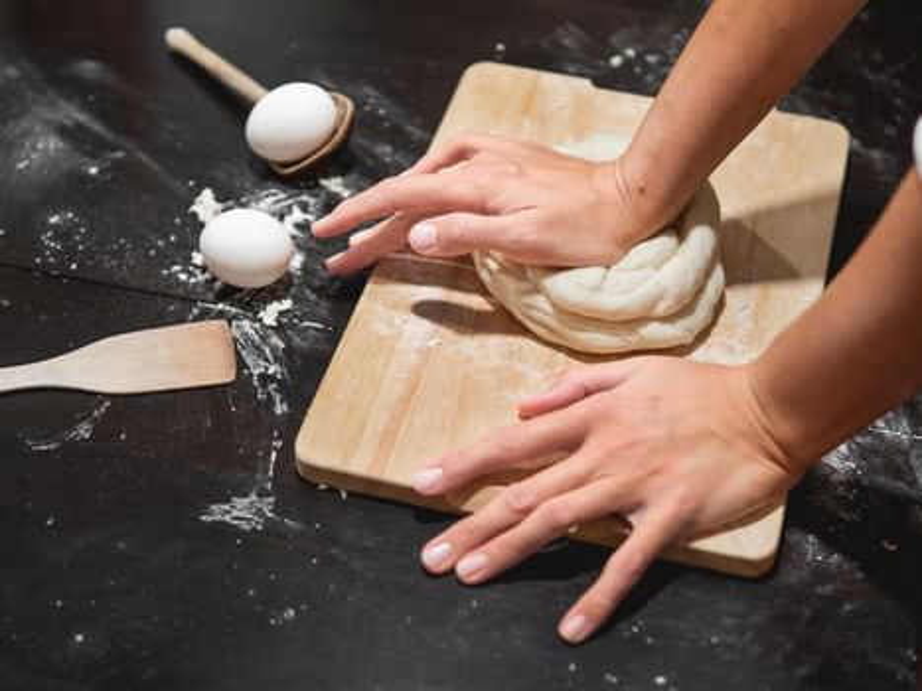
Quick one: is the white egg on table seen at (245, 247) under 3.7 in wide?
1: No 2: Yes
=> 2: Yes
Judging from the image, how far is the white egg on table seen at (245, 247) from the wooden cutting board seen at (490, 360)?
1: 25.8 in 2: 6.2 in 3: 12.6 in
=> 2: 6.2 in
